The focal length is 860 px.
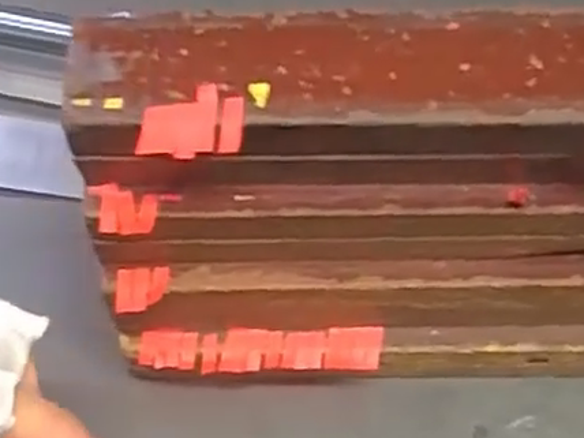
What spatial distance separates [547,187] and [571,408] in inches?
4.77

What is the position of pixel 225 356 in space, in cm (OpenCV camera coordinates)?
(-2.5, 5.2, 32.2)

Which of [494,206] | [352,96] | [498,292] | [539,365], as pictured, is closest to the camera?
[352,96]

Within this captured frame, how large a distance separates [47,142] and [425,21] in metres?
0.21

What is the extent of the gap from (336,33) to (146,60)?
0.06 meters

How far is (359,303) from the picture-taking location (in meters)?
0.31

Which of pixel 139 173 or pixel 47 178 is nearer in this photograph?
pixel 139 173

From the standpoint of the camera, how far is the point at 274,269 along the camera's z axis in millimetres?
299

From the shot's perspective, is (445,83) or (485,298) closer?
(445,83)

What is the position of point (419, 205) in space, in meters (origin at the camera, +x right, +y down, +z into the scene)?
(0.039, -0.004, 0.272)

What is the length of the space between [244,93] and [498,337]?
0.481 ft

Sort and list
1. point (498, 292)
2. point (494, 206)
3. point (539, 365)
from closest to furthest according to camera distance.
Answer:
point (494, 206) → point (498, 292) → point (539, 365)

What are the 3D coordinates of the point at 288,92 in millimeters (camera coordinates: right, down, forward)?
(-1, -36, 246)

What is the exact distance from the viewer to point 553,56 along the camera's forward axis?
0.25m

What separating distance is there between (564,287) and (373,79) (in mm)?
109

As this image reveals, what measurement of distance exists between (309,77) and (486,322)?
5.14 inches

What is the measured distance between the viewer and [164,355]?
32.2 centimetres

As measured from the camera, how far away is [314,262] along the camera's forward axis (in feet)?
0.98

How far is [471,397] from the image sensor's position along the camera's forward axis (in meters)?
0.35

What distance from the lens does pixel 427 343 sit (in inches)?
12.87

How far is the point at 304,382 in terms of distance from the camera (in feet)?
1.16

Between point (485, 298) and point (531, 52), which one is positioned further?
point (485, 298)

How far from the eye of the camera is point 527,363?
34.0 cm
